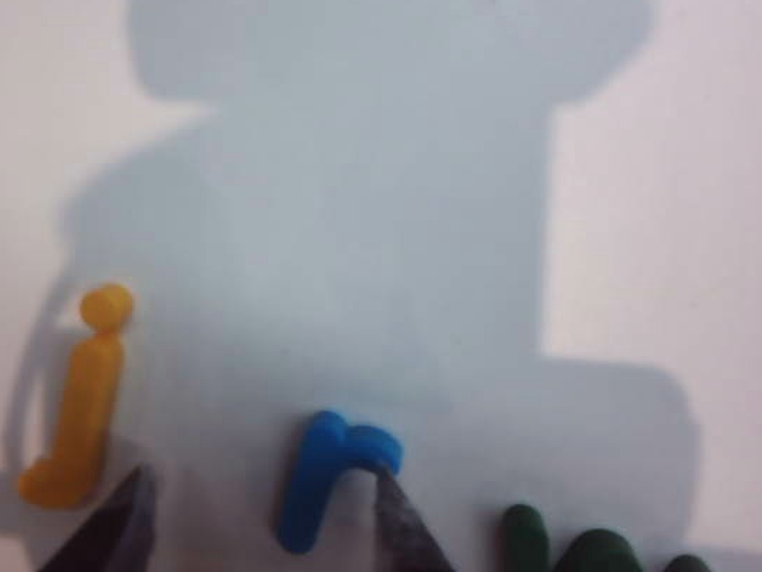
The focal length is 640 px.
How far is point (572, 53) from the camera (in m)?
0.098
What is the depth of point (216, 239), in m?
0.110
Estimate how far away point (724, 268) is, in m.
0.098
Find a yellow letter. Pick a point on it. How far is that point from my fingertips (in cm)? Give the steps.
Where the fingertips would meet: pixel (261, 480), depth ≈ 9.6 cm
Yellow letter: pixel (87, 402), depth ≈ 11.0 cm
Ahead = object depth − fingertip depth = 11.0 − 9.6 = 1.4 cm
Right of the fingertips ≈ -3.1 cm
Down from the fingertips ≈ -0.8 cm
Distance = √(ahead² + right² + down²) = √(1.4² + (-3.1)² + (-0.8)²) = 3.5 cm
